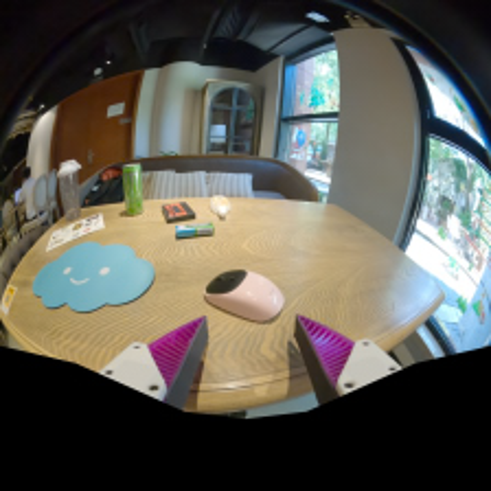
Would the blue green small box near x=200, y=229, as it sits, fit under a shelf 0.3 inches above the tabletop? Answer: No
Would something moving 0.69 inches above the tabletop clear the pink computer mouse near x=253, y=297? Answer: No
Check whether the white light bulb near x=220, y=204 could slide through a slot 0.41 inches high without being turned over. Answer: No
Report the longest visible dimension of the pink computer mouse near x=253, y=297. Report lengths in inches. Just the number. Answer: 3.9
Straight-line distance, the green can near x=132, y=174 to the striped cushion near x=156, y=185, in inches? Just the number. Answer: 34.0
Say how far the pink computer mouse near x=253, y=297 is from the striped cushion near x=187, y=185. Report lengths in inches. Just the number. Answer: 47.3
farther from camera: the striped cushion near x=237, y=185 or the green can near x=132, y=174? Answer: striped cushion
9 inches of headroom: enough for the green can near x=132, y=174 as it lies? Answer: Yes
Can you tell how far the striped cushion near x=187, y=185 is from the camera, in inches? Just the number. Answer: 49.1
